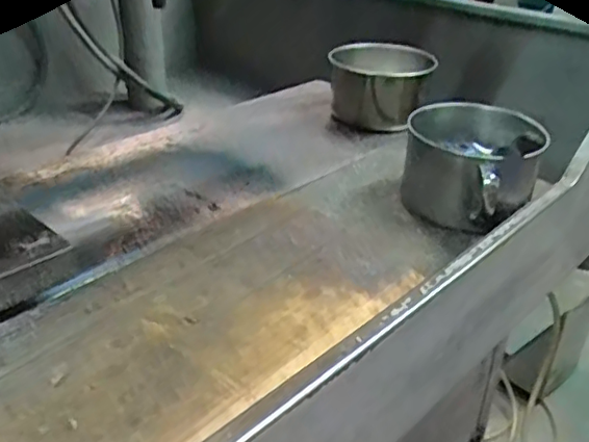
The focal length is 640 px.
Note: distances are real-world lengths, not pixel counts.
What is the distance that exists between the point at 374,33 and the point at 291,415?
91.4cm

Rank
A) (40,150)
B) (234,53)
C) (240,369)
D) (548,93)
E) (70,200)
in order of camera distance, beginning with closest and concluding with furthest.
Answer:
(240,369) < (70,200) < (548,93) < (40,150) < (234,53)

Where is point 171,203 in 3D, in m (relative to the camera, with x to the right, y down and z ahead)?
(-0.129, -0.019, 0.675)

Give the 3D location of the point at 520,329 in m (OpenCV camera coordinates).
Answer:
(0.520, 0.249, 1.478)

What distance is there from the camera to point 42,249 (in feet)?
1.583

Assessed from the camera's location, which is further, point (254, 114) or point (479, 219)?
point (254, 114)

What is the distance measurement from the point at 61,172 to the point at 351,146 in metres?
0.342

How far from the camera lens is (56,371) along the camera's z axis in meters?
0.420

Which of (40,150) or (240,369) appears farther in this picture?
(40,150)

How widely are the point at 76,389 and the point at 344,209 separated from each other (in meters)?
0.337

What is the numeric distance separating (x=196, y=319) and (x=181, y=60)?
967mm

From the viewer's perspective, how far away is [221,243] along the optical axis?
0.544m

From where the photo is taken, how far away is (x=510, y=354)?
155.4 cm

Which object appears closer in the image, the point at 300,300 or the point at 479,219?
the point at 300,300

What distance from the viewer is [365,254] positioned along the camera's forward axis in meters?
0.543

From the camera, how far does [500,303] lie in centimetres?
58.9

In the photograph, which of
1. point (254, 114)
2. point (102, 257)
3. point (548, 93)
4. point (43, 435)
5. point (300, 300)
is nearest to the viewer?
point (43, 435)

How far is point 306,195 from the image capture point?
68.3cm

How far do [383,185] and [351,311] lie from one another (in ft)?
0.761

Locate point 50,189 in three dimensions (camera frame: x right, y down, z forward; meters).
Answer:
(-0.263, -0.034, 0.696)

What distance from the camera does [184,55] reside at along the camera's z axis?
134.1cm

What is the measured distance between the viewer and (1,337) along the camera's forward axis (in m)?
0.444

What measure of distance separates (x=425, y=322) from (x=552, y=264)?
0.511 metres
